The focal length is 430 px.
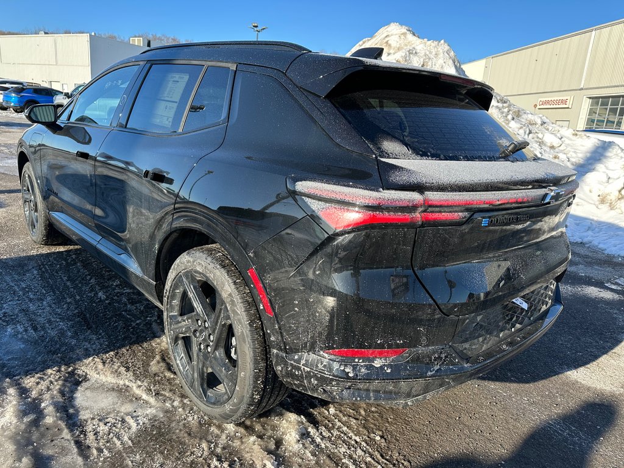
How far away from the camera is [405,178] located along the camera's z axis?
163 cm

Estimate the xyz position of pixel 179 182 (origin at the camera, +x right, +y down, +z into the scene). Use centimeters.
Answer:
(-70, -27, 228)

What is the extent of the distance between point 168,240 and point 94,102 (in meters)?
1.87

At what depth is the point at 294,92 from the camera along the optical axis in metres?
2.00

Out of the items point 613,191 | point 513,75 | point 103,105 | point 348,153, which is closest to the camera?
point 348,153

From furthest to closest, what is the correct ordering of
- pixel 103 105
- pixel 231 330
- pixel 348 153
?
pixel 103 105, pixel 231 330, pixel 348 153

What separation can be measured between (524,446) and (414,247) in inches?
56.9

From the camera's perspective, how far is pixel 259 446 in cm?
210

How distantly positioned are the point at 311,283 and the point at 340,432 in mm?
1021

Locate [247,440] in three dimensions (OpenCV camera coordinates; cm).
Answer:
(-32, 102, 213)

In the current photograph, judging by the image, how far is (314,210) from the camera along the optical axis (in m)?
1.64

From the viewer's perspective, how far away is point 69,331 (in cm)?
296

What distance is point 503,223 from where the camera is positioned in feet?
5.95

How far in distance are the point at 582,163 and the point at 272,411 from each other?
10.1 m

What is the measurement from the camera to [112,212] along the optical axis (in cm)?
295

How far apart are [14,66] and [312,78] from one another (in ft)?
216

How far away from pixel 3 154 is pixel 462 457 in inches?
476

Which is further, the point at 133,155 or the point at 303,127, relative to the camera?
the point at 133,155

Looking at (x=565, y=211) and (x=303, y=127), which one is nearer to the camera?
(x=303, y=127)

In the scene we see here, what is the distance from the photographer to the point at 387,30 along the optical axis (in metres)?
16.7

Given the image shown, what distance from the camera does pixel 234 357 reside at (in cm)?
212

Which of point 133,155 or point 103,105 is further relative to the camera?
point 103,105

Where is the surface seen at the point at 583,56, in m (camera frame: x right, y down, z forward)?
(22.02, -14.41, 35.09)
